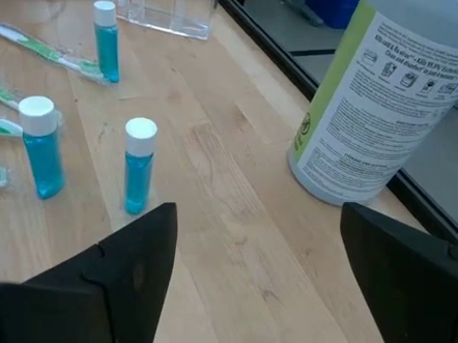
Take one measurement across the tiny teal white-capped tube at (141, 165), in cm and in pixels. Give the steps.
Actual size ≈ 1.9 cm
Edge pixels: (126, 165), (152, 166)
Apparent size = sqrt((152 - 126)^2 + (166 - 165)^2) = 26 px
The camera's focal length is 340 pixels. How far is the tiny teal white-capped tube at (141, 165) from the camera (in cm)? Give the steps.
Distance from the camera = focal length * actual size / apparent size = 340 * 1.9 / 26 = 24.8 cm
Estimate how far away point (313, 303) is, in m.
0.269
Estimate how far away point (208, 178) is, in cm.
33.8
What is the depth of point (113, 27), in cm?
36.6
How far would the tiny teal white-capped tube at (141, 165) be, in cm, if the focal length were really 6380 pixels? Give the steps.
Distance from the camera = focal length * actual size / apparent size = 6380 * 1.9 / 26 = 466.2 cm
